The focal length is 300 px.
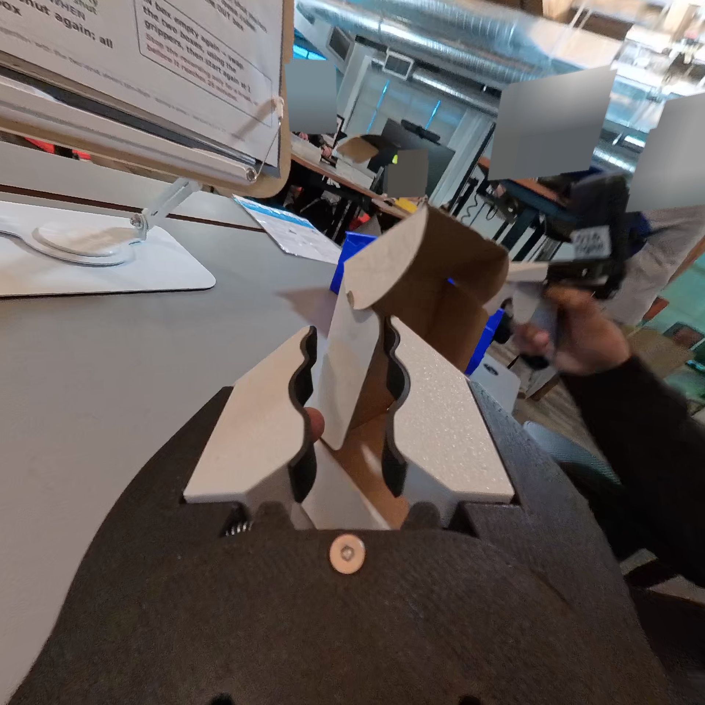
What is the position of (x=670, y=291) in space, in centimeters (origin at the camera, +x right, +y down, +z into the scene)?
(508.8, -97.8, 473.0)

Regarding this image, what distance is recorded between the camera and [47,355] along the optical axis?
8.09 inches

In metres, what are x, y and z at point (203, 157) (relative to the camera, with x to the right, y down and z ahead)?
(-0.125, -0.163, 0.247)

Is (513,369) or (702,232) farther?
(513,369)

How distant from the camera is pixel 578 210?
319 millimetres

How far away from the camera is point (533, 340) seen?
32.3cm

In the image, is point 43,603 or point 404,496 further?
point 43,603

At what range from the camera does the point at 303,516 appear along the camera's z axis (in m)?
0.20

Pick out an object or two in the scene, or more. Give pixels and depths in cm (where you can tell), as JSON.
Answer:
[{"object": "blue bin", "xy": [354, 248]}, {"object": "grey table", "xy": [114, 381], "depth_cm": 21.3}, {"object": "mailer box", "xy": [431, 274], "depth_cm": 20.6}, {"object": "white stand", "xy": [95, 259], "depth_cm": 29.4}, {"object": "printed sheet", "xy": [290, 232]}]

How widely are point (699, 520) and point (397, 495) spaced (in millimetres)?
429

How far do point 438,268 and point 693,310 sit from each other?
679.7 cm

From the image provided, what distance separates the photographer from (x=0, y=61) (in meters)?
0.16

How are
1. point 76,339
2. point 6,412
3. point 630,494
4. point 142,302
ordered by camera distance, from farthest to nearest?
1. point 630,494
2. point 142,302
3. point 76,339
4. point 6,412

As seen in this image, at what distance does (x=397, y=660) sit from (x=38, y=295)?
34.1 centimetres

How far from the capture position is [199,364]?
262mm

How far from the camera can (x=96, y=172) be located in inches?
18.55

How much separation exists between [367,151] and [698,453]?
2823mm

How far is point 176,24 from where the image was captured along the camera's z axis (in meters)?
0.22
